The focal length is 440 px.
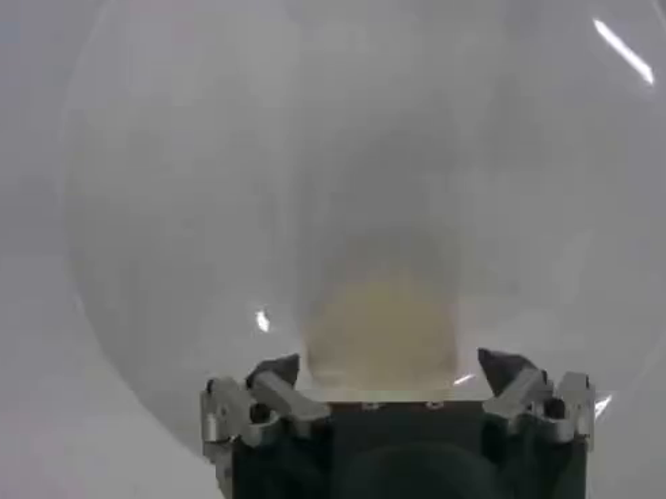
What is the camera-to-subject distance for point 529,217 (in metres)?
0.231

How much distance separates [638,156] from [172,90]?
0.236m

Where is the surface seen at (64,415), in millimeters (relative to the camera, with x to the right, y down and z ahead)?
(-146, 90, 250)

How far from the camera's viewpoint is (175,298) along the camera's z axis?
0.231m

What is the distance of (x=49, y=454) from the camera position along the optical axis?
0.254 meters

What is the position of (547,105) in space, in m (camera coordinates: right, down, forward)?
(0.112, -0.075, 0.222)

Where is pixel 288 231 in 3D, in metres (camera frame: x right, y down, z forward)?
(-0.022, -0.009, 0.231)

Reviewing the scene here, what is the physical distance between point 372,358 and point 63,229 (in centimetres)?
16.4

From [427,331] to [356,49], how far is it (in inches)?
5.90

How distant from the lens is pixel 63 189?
0.693ft

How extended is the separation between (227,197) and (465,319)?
5.58 inches

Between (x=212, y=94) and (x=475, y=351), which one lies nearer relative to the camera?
(x=212, y=94)

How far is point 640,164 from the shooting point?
0.726 feet

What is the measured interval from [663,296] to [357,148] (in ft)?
0.641

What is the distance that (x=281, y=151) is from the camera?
0.224m

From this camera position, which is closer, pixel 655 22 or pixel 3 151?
pixel 655 22

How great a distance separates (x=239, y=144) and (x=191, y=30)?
53 millimetres

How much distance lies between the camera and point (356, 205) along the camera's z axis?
9.04 inches

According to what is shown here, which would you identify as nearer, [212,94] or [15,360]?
[212,94]

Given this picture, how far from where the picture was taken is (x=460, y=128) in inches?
8.85

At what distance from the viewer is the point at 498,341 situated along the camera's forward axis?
0.240 m
